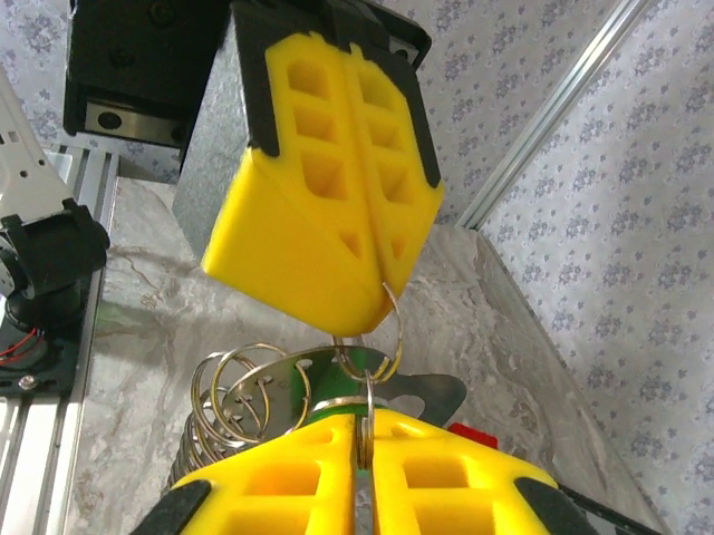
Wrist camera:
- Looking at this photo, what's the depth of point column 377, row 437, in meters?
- Maybe 0.078 m.
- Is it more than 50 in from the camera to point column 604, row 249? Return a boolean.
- false
